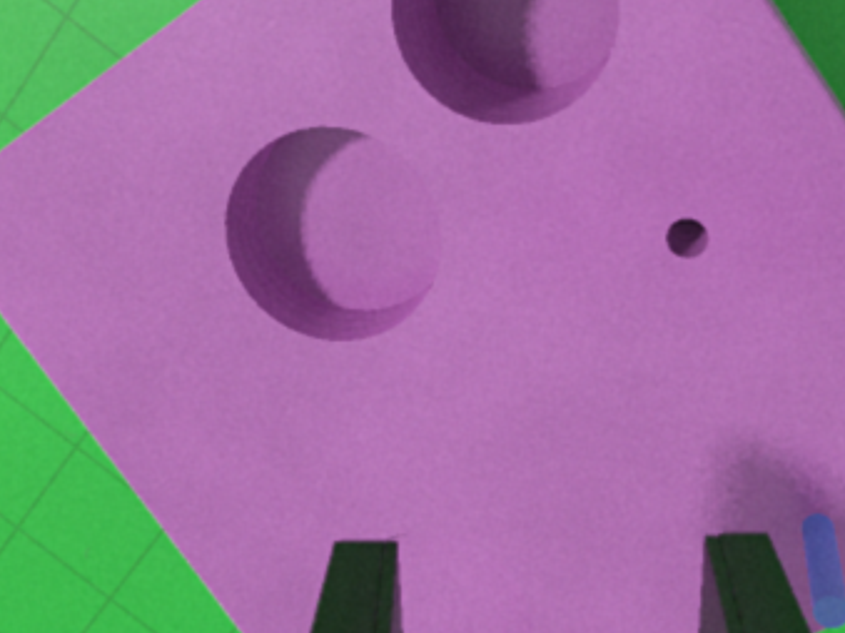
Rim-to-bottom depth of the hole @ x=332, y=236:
15 mm
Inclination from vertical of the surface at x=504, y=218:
90°
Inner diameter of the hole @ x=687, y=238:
6 mm
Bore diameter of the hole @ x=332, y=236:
35 mm
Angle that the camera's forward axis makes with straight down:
23°
